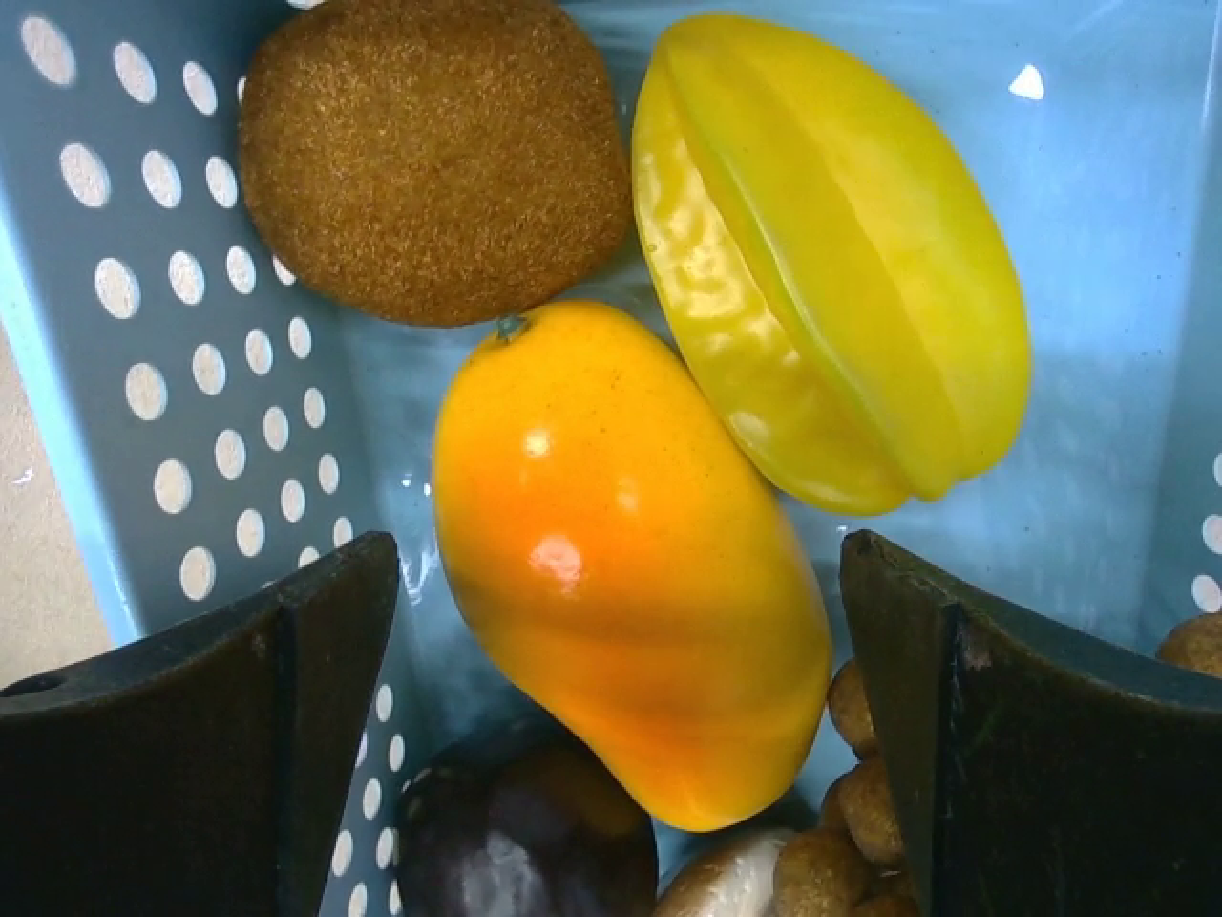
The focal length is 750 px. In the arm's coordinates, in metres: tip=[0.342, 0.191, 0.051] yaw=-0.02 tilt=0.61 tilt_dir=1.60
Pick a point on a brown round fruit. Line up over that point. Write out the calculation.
Brown round fruit: pixel (434, 157)
Spot straight below the gripper: (618, 548)
Offset right in the picture ≈ -0.028 m
Offset up in the picture ≈ 0.071 m
Picture right, in the arm's axes = (cos(yaw), sin(yaw)) = (cos(-0.02), sin(-0.02)) = (1.000, -0.020)
Picture up, in the arm's axes = (-sin(yaw), cos(yaw)) = (0.020, 1.000)
Move = offset right × picture right + offset up × picture up = -0.028 × (1.000, -0.020) + 0.071 × (0.020, 1.000) = (-0.027, 0.072) m
Goal = tip + move = (0.342, 0.191) + (-0.027, 0.072) = (0.315, 0.263) m
Distance to move = √((-0.027)² + 0.072²) = 0.077 m
Lined up to begin with (within 0.02 m)? 0.077 ≥ 0.02, so no
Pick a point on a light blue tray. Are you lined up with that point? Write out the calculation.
Light blue tray: pixel (1075, 104)
Spot straight below the gripper: (618, 548)
Offset right in the picture ≈ 0.092 m
Offset up in the picture ≈ 0.086 m
Picture right, in the arm's axes = (cos(yaw), sin(yaw)) = (cos(-0.02), sin(-0.02)) = (1.000, -0.020)
Picture up, in the arm's axes = (-sin(yaw), cos(yaw)) = (0.020, 1.000)
Move = offset right × picture right + offset up × picture up = 0.092 × (1.000, -0.020) + 0.086 × (0.020, 1.000) = (0.094, 0.084) m
Goal = tip + move = (0.342, 0.191) + (0.094, 0.084) = (0.436, 0.275) m
Distance to move = √(0.094² + 0.084²) = 0.126 m
Lined up (within 0.02 m)? 0.126 ≥ 0.02, so no
